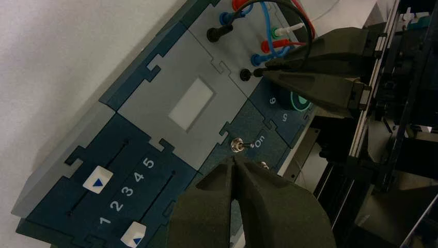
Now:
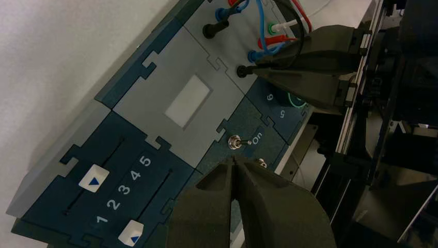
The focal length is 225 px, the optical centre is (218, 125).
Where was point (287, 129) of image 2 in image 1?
[289, 133]
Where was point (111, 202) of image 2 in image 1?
[114, 203]
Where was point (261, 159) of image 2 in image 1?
[263, 163]
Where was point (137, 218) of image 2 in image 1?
[139, 220]
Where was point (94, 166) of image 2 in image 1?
[98, 167]
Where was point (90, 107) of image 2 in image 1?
[95, 108]
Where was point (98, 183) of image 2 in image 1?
[102, 185]
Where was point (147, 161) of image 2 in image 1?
[151, 163]
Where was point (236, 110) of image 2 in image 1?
[239, 113]
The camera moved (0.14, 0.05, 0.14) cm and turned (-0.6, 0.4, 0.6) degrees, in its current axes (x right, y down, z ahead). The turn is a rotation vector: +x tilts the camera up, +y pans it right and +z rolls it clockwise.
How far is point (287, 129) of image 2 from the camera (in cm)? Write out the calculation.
Same point in image 1: (289, 133)
Lens distortion: small
Corrected for the turn = (289, 133) rotated by (0.6, -0.4, -0.6) degrees = (287, 130)
Parallax in y = 130 - 129 = 1 px, too small to triangulate
Estimated depth ~ 29.9 cm
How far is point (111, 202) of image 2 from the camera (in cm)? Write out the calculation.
Same point in image 1: (114, 203)
Lens distortion: small
Corrected for the turn = (114, 203) rotated by (0.6, -0.4, -0.6) degrees = (113, 202)
Parallax in x = 113 - 111 = 2 px, too small to triangulate
Estimated depth ~ 18.9 cm
